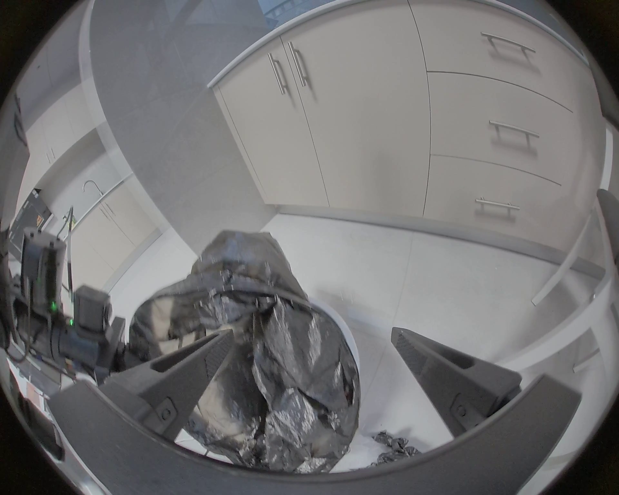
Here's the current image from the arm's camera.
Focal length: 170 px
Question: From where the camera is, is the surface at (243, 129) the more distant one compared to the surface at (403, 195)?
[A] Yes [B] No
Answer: [A] Yes

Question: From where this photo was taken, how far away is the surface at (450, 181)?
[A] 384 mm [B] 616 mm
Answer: [A] 384 mm

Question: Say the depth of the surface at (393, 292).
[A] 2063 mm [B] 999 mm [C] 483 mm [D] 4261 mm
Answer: [C] 483 mm

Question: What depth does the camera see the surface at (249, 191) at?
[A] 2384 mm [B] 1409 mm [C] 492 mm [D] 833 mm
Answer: [D] 833 mm

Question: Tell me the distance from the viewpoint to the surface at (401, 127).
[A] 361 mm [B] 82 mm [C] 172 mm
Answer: [A] 361 mm

